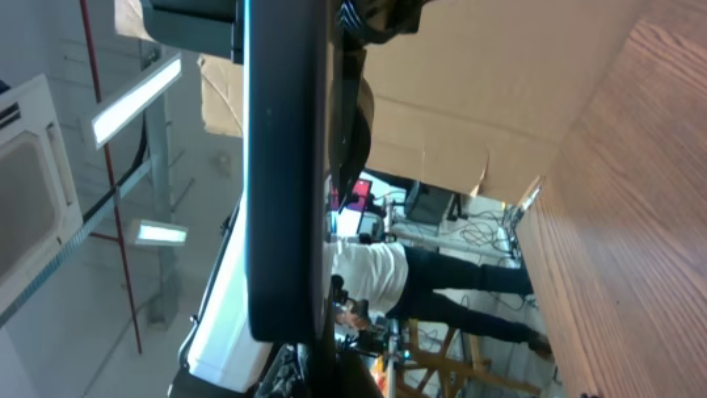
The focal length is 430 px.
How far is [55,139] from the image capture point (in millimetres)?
2263

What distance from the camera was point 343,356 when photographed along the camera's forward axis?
0.08 m

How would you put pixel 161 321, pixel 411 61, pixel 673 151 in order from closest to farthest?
pixel 673 151
pixel 411 61
pixel 161 321

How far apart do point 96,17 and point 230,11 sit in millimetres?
3907

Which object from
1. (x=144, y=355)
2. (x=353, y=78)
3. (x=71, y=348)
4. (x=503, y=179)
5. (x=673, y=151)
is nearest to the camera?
(x=353, y=78)

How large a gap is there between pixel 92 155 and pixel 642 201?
158.00 inches

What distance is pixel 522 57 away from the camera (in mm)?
716

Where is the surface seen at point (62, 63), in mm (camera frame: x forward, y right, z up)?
(3080, -2181, 1014)

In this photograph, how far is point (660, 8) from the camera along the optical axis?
617 mm

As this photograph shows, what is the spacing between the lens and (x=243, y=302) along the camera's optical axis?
0.29 metres

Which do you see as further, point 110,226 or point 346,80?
point 110,226

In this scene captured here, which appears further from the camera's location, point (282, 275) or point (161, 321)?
point (161, 321)

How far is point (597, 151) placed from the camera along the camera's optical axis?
670 mm

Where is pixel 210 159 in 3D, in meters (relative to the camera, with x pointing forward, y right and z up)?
(4.634, -1.579, 0.434)

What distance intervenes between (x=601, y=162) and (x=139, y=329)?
543.7cm

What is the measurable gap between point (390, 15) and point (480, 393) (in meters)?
2.90

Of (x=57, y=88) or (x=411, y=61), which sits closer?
(x=411, y=61)

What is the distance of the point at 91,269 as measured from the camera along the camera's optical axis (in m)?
3.90

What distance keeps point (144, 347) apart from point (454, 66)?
17.144ft

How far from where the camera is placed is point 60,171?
2.34 meters

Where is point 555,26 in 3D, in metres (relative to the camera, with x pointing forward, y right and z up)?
(0.688, 0.316, 0.270)

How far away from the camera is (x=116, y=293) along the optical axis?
4.37 m

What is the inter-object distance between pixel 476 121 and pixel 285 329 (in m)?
0.78
